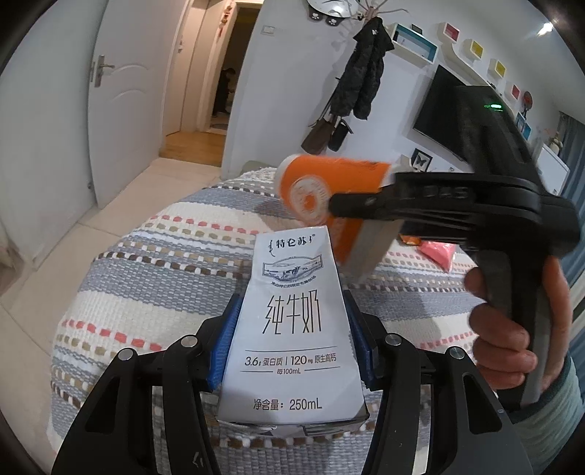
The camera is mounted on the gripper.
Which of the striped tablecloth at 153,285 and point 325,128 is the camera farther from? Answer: Point 325,128.
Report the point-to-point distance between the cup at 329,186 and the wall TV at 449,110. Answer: 190.6cm.
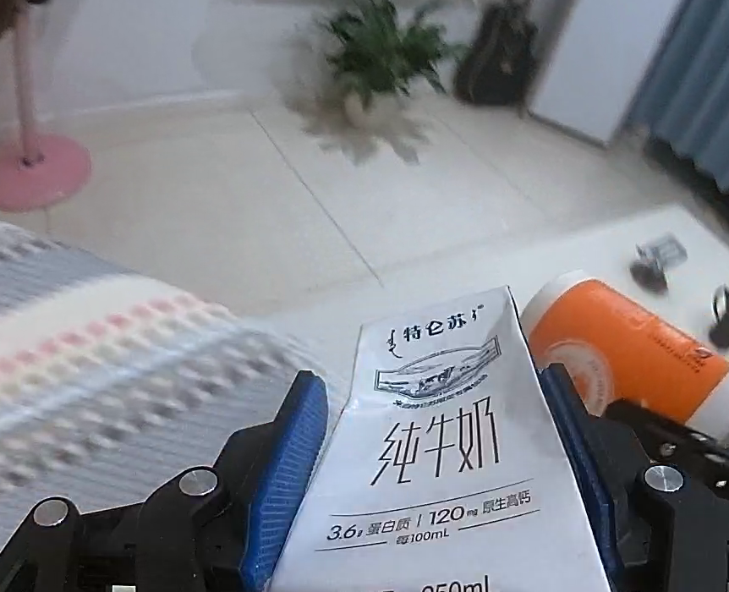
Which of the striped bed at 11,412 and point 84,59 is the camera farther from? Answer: Point 84,59.
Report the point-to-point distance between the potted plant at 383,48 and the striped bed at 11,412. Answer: 164.2cm.
